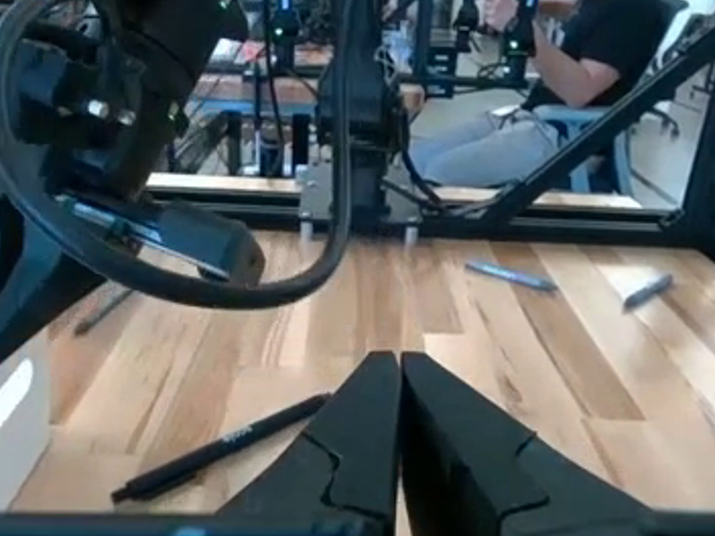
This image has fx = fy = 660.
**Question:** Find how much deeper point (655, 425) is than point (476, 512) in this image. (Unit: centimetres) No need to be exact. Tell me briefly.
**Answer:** 35 centimeters more distance.

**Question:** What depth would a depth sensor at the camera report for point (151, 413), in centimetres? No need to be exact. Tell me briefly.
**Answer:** Roughly 40 centimeters.

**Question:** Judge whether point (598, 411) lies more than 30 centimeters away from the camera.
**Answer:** yes

